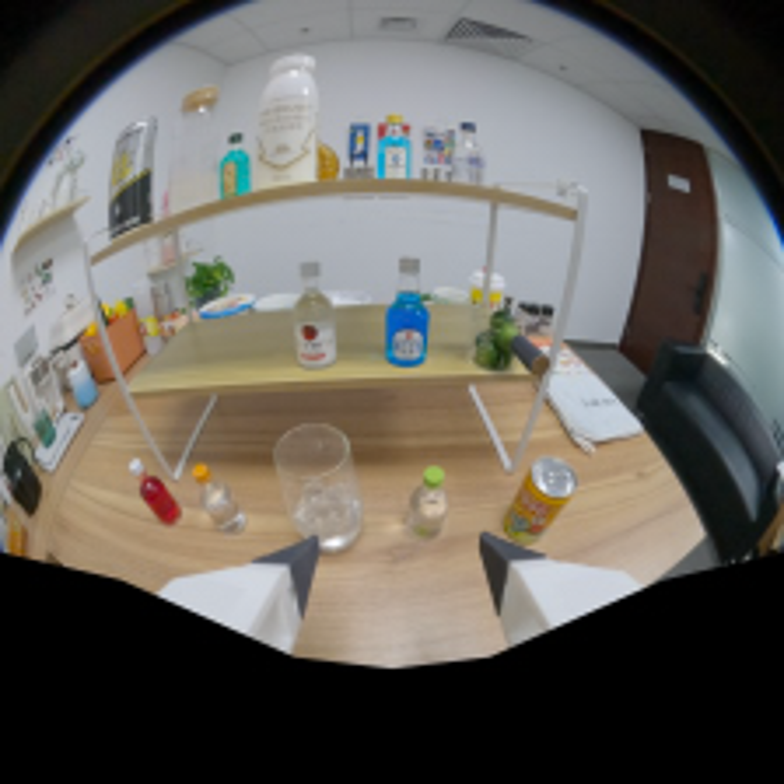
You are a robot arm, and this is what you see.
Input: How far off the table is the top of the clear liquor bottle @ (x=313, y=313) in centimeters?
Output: 25
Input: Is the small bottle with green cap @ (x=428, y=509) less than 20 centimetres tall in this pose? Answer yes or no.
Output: yes
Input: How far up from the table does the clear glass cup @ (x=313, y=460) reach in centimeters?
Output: 13
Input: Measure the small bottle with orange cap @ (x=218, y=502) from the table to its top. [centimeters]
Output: 10
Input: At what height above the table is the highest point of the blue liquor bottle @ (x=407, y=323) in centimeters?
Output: 25
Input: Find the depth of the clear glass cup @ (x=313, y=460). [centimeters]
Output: 28
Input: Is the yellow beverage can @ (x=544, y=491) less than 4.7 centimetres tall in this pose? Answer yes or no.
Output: no
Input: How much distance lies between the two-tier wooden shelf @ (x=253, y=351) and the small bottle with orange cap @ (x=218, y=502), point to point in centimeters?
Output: 17
